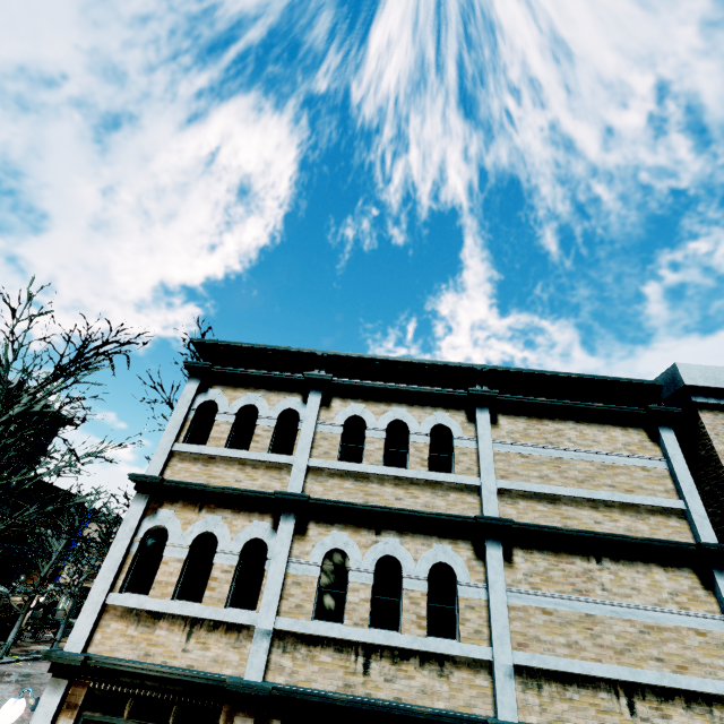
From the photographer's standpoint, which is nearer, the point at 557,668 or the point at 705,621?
the point at 557,668

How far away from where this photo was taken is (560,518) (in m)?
7.14

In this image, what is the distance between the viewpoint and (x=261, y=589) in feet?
21.2

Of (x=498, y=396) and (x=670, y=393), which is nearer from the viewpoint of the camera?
(x=498, y=396)

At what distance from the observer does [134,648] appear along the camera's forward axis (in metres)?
6.00

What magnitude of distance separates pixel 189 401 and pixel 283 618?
496cm

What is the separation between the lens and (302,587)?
21.3 ft

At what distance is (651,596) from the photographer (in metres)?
6.39

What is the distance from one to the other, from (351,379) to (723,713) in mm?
8349

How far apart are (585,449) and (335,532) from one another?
222 inches

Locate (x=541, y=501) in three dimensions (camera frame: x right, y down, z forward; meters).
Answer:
(3.63, 2.83, 7.32)

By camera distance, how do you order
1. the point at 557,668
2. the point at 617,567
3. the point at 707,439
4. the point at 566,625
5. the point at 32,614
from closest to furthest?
the point at 557,668
the point at 566,625
the point at 617,567
the point at 707,439
the point at 32,614

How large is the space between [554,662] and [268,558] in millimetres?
5058

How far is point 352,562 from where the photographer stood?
22.0ft

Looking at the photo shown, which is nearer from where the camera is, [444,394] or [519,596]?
[519,596]

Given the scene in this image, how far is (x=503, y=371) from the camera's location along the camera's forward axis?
872 cm

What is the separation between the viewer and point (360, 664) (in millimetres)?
5875

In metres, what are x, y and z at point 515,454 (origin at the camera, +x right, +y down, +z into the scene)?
(3.34, 2.01, 7.89)

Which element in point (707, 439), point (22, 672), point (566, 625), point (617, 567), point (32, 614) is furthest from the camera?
point (32, 614)

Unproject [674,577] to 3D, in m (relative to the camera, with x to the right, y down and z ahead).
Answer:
(5.67, 3.90, 6.56)

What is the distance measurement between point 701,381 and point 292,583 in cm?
1027

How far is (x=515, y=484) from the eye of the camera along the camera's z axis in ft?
24.4

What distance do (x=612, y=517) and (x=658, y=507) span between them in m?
1.02
